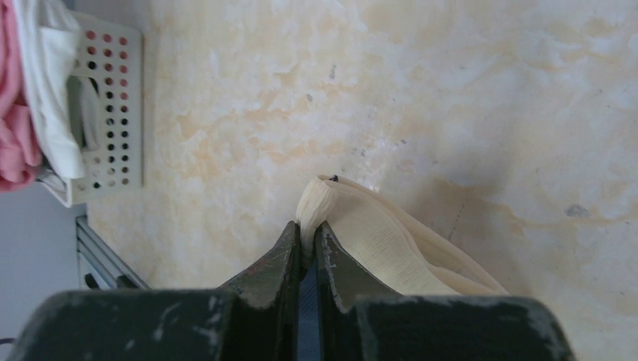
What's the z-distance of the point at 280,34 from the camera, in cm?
24.1 cm
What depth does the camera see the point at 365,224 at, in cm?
15.8 cm
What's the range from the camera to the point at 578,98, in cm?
13.9 cm
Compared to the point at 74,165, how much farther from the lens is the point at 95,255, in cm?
24.9 cm
